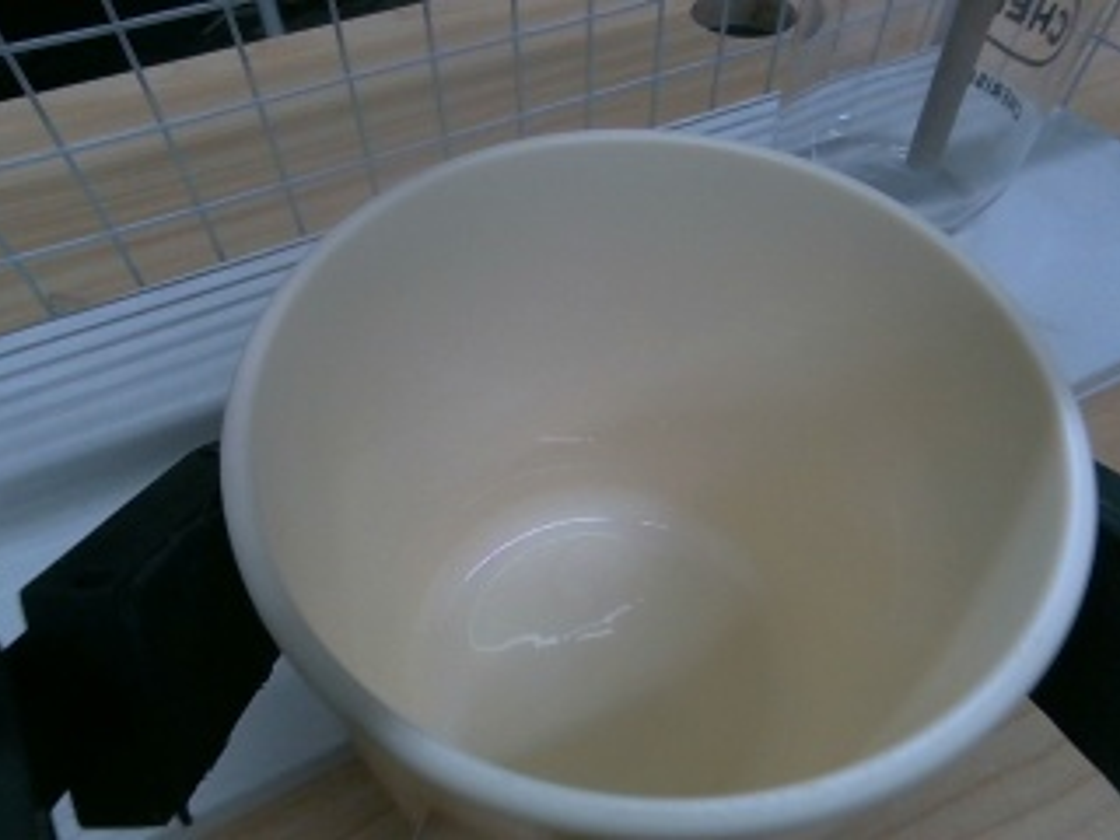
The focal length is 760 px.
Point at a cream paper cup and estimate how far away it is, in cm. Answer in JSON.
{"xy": [645, 474], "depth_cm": 14.1}
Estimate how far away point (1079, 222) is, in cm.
23.3
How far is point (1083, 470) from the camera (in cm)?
7.1
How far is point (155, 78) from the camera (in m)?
0.33
